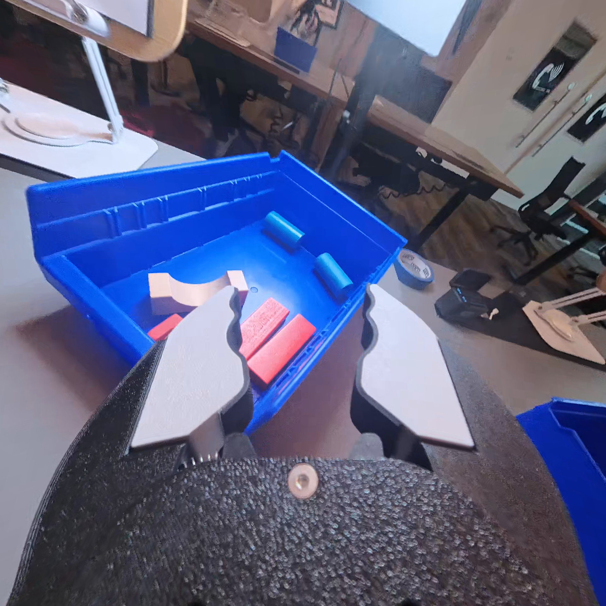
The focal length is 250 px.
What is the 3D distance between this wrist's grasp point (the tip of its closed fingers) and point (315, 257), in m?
0.262

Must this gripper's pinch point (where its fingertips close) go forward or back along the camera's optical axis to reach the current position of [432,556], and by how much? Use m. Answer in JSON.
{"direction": "back", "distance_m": 0.104}

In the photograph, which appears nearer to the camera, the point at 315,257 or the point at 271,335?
the point at 271,335

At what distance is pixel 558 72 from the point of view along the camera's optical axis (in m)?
3.392

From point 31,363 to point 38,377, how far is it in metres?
0.014

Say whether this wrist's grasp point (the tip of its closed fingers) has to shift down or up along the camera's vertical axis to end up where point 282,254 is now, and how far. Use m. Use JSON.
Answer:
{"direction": "up", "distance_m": 0.064}

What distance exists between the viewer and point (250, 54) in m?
1.128

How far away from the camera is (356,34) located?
1816 millimetres

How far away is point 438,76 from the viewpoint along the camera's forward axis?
5.862ft

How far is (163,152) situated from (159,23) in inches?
7.86

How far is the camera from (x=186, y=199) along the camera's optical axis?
0.869 feet

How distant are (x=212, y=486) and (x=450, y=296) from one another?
1.722ft

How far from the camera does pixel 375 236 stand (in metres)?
0.341

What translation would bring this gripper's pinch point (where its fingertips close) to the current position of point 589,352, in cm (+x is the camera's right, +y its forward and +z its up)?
(72.6, 50.1, -13.4)

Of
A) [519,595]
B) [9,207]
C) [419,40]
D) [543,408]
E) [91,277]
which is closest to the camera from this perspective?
[519,595]

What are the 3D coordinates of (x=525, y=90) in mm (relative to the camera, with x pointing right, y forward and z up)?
(3089, 3537, 2962)

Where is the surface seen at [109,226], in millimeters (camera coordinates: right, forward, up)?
(-164, 216, 65)

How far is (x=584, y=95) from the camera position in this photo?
3.555 m

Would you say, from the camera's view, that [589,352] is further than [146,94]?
No

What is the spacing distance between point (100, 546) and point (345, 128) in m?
0.610

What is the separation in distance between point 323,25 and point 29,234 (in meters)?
2.756

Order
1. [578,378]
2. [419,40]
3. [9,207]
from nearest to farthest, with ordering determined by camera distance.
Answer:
[9,207], [419,40], [578,378]

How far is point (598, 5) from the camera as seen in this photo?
9.720 feet

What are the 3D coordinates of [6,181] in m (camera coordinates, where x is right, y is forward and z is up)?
(-0.326, 0.279, 0.134)

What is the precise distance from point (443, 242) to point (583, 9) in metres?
3.419

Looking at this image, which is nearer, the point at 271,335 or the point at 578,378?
the point at 271,335

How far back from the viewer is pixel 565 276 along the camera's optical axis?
3.362m
